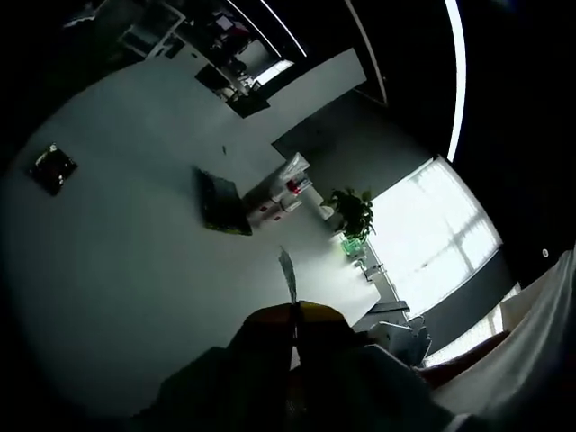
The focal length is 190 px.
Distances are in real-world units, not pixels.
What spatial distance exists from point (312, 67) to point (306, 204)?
2430mm

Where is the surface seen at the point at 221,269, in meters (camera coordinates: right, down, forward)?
(-0.109, 0.083, 0.274)

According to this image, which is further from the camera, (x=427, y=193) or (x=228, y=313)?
(x=427, y=193)

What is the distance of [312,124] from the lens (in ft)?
11.18

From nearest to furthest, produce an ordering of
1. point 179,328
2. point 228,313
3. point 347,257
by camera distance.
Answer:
1. point 179,328
2. point 228,313
3. point 347,257

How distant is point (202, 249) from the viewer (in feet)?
0.87

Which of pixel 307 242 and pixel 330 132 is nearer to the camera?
pixel 307 242

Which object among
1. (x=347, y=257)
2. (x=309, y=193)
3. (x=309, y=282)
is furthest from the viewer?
(x=309, y=193)

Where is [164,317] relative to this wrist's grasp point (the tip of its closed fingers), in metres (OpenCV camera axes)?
(-0.136, 0.059, 0.026)

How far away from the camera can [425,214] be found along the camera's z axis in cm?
217.1

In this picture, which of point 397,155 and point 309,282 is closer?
point 309,282

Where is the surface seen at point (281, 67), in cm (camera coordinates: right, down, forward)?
(-27.8, -395.6, 392.7)

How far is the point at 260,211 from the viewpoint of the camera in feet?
1.36

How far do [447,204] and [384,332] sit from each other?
282.9 cm

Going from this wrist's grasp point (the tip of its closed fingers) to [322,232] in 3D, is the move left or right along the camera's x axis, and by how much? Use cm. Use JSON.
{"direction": "right", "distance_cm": 16.9}

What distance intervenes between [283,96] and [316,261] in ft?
8.59

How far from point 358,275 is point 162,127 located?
1334 mm

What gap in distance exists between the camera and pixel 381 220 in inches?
97.60

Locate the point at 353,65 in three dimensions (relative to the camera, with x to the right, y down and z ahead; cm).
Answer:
(99.6, -244.3, 222.7)

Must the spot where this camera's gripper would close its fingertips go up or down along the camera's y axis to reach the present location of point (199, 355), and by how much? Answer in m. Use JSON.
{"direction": "down", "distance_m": 0.107}

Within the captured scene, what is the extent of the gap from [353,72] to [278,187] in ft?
10.46

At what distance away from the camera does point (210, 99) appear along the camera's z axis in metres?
0.70

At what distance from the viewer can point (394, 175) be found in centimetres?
252.7

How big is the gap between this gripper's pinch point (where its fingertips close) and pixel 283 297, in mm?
271

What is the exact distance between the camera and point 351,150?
2.93 metres

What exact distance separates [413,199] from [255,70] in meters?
4.99

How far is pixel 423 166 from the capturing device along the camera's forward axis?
2332mm
